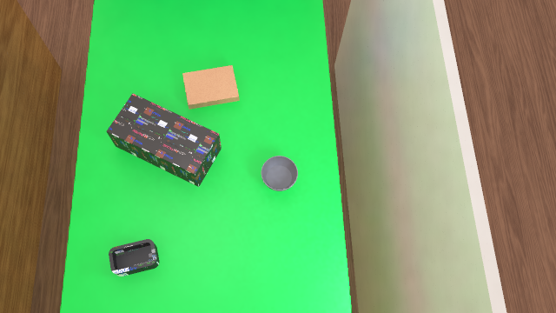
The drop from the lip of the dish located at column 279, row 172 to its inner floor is 2.8 cm.
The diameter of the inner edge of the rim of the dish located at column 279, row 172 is 7.5 cm.
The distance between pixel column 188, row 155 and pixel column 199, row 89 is 19.4 cm.
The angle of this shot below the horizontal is 68 deg.
